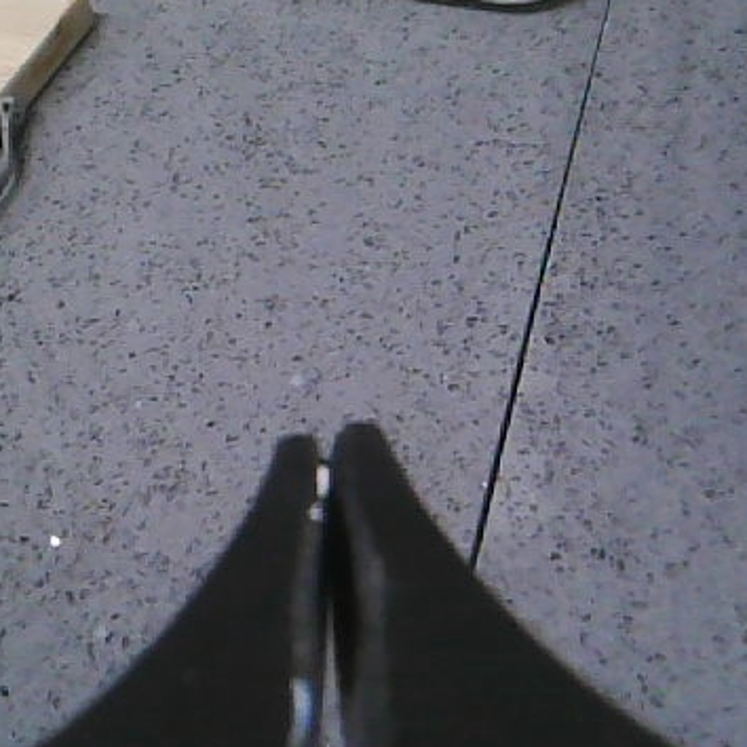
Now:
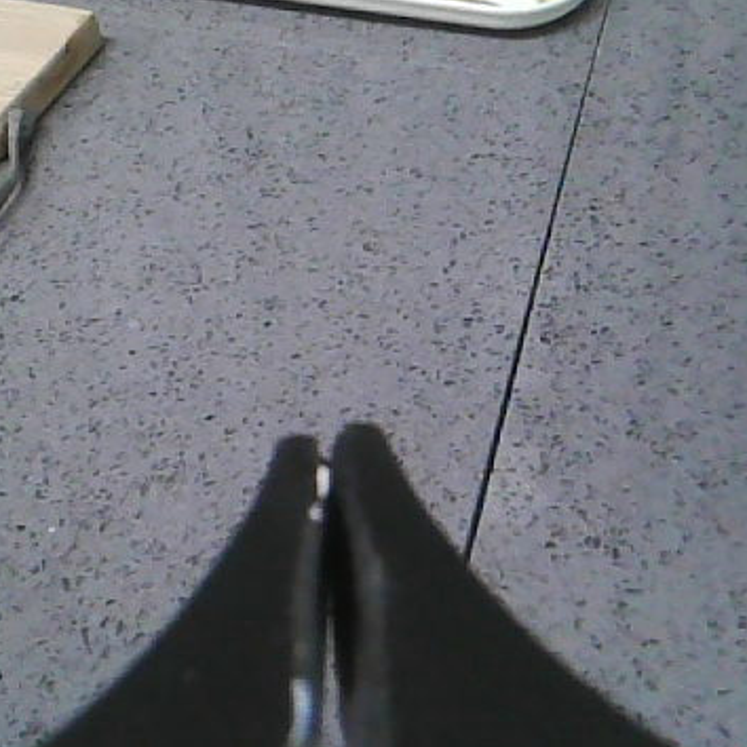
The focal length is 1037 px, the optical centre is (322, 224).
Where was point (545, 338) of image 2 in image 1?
[550, 339]
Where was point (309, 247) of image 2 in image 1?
[309, 242]
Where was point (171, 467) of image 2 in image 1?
[173, 476]
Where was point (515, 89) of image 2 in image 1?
[520, 69]
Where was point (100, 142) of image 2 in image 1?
[94, 129]
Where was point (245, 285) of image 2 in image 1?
[245, 283]
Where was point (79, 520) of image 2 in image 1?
[82, 531]
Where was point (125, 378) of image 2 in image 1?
[126, 382]
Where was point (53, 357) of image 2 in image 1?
[52, 360]
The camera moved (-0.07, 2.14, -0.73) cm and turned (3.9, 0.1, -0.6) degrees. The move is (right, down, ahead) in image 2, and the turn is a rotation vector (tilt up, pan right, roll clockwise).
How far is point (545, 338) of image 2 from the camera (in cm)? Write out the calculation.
Match in image 1: (550, 339)
Lens distortion: small
Without the rotation = (550, 339) rotated by (-3.9, -0.1, 0.6) degrees = (549, 413)
Shift in y = 413 − 338 = 75 px
Pixels from centre = 413 − 224 = 189 px
Depth = (focal length × move down − pixels from centre × move ahead) / shift = (1037 × 2.14 − 189 × (-0.73)) / 75 = (2219.18 − (-137.97)) / 75 = 2357.15 / 75 = 31.4 cm
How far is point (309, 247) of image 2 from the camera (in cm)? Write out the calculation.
Match in image 1: (309, 242)
Lens distortion: small
Without the rotation = (309, 242) rotated by (-3.9, -0.1, 0.6) degrees = (307, 313)
Shift in y = 313 − 247 = 66 px
Pixels from centre = 313 − 224 = 89 px
Depth = (focal length × move down − pixels from centre × move ahead) / shift = (1037 × 2.14 − 89 × (-0.73)) / 66 = (2219.18 − (-64.97)) / 66 = 2284.15 / 66 = 34.6 cm
